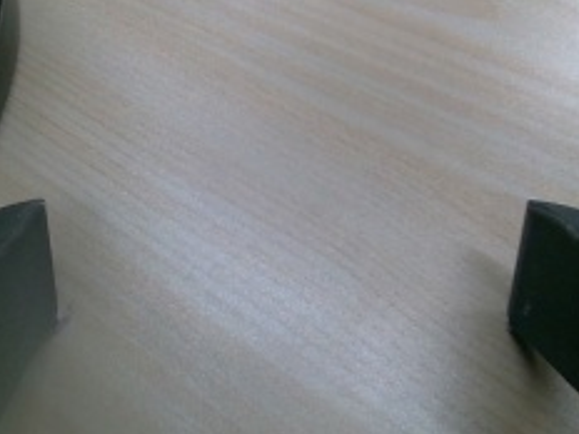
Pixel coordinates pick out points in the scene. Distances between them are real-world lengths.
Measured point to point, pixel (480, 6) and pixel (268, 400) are eleven centimetres apart.
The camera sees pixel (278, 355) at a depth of ten centimetres.
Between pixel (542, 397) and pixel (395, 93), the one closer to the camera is pixel (542, 397).
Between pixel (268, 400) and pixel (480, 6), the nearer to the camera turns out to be pixel (268, 400).
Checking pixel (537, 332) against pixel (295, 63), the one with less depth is pixel (537, 332).
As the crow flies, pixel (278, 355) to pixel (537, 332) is four centimetres.
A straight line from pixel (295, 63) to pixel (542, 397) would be nine centimetres long.
